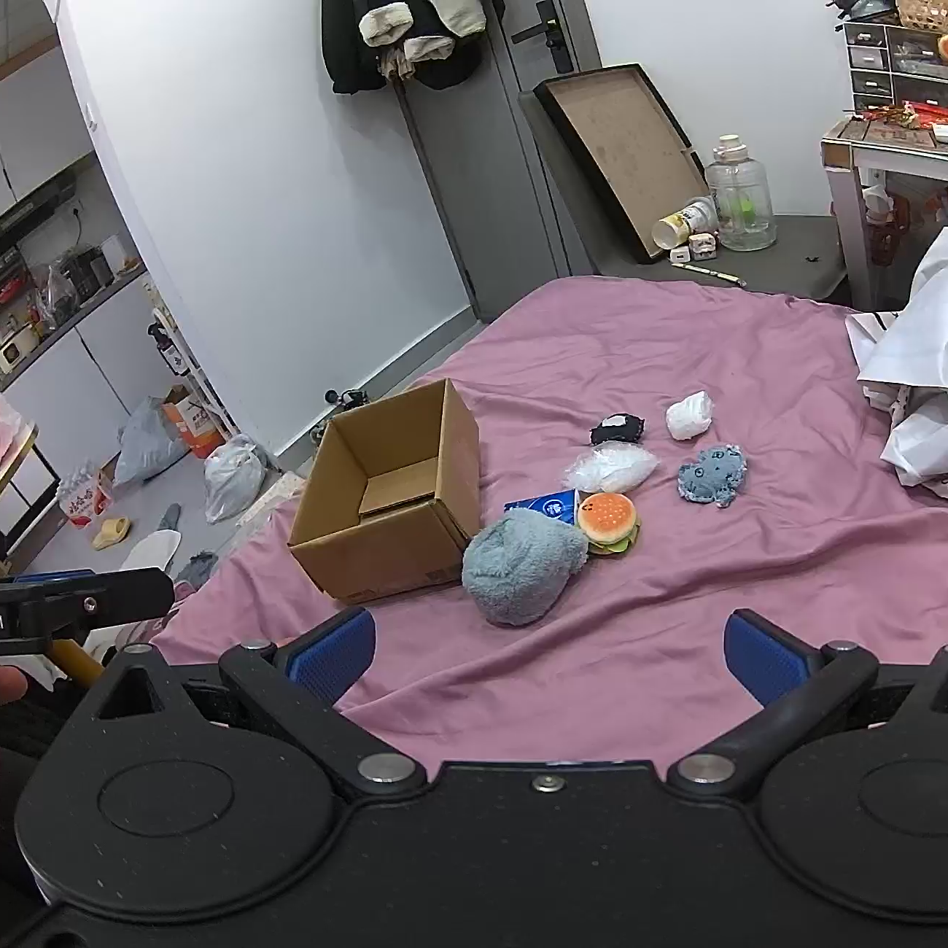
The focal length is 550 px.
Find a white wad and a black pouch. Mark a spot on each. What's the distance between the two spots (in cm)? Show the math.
White wad: pixel (688, 416), depth ≈ 50.5 cm
Black pouch: pixel (618, 429), depth ≈ 53.2 cm
Gap in the image plane ≈ 6.6 cm
Depth gap = 53.2 − 50.5 = 2.7 cm
Total distance = √(gap in the image plane² + depth gap²) = √(6.6² + 2.7²) = 7.1 cm
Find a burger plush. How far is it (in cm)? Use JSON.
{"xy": [608, 520], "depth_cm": 43.2}
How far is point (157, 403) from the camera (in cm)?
181.0
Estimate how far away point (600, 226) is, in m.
0.932
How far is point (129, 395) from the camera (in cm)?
192.5
